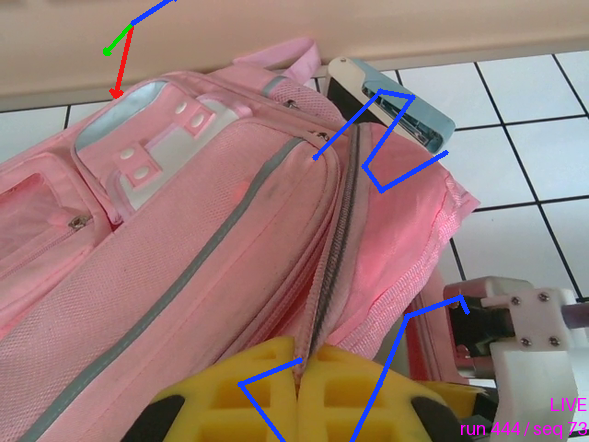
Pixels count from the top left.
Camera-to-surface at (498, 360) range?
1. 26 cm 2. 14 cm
2. 14 cm

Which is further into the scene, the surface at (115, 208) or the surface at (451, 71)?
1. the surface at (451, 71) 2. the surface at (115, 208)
1. the surface at (451, 71)

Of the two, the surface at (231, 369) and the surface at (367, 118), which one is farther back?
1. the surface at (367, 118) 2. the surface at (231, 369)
1. the surface at (367, 118)

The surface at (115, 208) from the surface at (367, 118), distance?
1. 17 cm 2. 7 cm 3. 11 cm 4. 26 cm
4. 26 cm

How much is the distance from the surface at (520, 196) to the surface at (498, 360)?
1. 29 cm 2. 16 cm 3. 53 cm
1. 29 cm

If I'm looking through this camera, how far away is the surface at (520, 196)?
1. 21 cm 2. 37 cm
2. 37 cm

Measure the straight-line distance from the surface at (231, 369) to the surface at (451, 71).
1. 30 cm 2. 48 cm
2. 48 cm

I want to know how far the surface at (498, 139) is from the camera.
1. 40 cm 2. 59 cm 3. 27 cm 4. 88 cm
1. 40 cm

